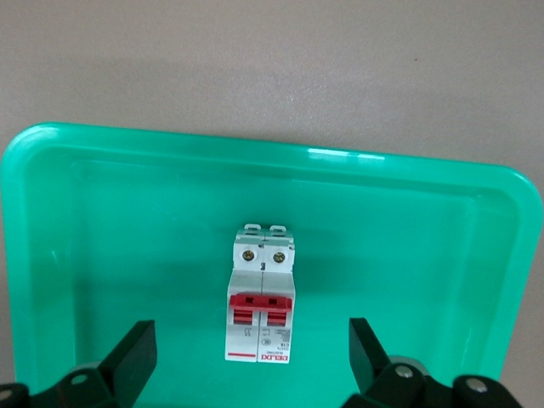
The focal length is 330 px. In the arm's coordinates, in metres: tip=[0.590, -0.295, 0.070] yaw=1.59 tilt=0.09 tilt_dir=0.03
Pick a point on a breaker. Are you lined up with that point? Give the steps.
Breaker: pixel (261, 298)
Spot straight below the gripper: (253, 315)
Error right in the image ≈ 0.004 m
Error up in the image ≈ 0.010 m
Image right, in the arm's axes = (cos(yaw), sin(yaw)) = (cos(1.59), sin(1.59)) = (-0.019, 1.000)
Image up, in the arm's axes = (-sin(yaw), cos(yaw)) = (-1.000, -0.019)
Move = error right × image right + error up × image up = 0.004 × (-0.019, 1.000) + 0.010 × (-1.000, -0.019) = (-0.010, 0.004) m
Target = tip + move = (0.590, -0.295) + (-0.010, 0.004) = (0.580, -0.291) m
Distance to move = √((-0.010)² + 0.004²) = 0.011 m
Lined up (within 0.02 m)? 0.011 < 0.02, so yes
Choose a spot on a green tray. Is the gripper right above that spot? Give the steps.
Green tray: pixel (424, 255)
Spot straight below the gripper: (253, 315)
Error right in the image ≈ 0.119 m
Error up in the image ≈ 0.008 m
Image right, in the arm's axes = (cos(yaw), sin(yaw)) = (cos(1.59), sin(1.59)) = (-0.019, 1.000)
Image up, in the arm's axes = (-sin(yaw), cos(yaw)) = (-1.000, -0.019)
Move = error right × image right + error up × image up = 0.119 × (-0.019, 1.000) + 0.008 × (-1.000, -0.019) = (-0.010, 0.119) m
Target = tip + move = (0.590, -0.295) + (-0.010, 0.119) = (0.580, -0.176) m
Distance to move = √((-0.010)² + 0.119²) = 0.119 m
Lined up (within 0.02 m)? 0.119 ≥ 0.02, so no
